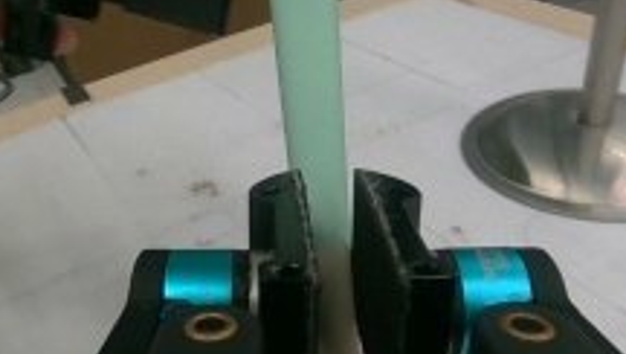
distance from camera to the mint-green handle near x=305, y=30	11 cm
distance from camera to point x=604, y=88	37 cm
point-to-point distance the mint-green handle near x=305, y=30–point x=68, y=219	32 cm
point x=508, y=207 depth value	35 cm
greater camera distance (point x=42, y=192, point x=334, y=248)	Point x=42, y=192
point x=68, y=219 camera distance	38 cm
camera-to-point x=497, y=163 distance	38 cm
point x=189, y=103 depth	50 cm
